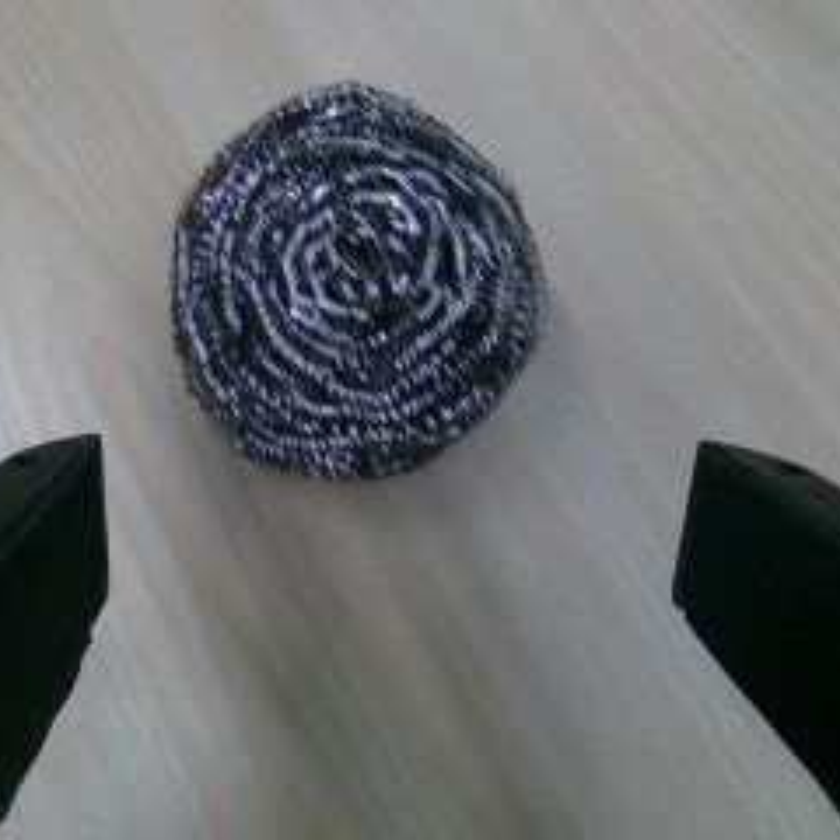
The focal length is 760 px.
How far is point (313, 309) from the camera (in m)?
0.11
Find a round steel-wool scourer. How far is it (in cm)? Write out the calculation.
Pixel: (358, 278)
Opposite edges: (200, 405), (495, 169)
Apparent span = √((495 - 200)² + (405 - 169)²) = 378 px
Physical span ≈ 5.8 cm
Distance = focal length × physical span / apparent span = 760 × 5.8 / 378 = 11.7 cm
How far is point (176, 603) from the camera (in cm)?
14.1
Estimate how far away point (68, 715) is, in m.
0.14
